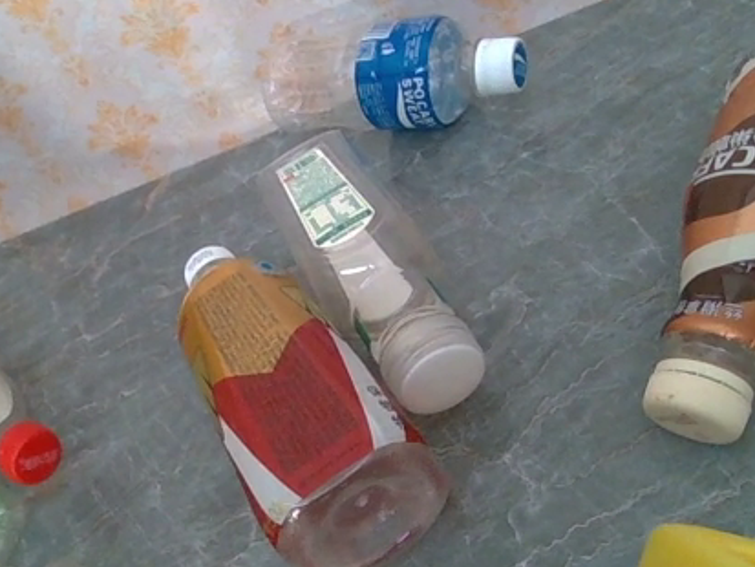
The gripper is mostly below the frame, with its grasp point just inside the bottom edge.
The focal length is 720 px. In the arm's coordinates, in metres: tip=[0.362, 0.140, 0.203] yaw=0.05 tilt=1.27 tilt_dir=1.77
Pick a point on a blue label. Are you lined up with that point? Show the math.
Blue label: at (392, 68)
Going straight down, the gripper lands: below the image
Gap right in the image ≈ 0.012 m
Gap up in the image ≈ 0.332 m
Image right, in the arm's axes = (cos(yaw), sin(yaw)) = (cos(0.05), sin(0.05)) = (0.999, 0.050)
Image up, in the arm's axes = (-sin(yaw), cos(yaw)) = (-0.050, 0.999)
Move = gap right × image right + gap up × image up = 0.012 × (0.999, 0.050) + 0.332 × (-0.050, 0.999) = (-0.005, 0.332) m
Target = tip + move = (0.362, 0.140) + (-0.005, 0.332) = (0.357, 0.472) m
Distance to move = √((-0.005)² + 0.332²) = 0.332 m
Lined up (within 0.02 m)? 0.332 ≥ 0.02, so no
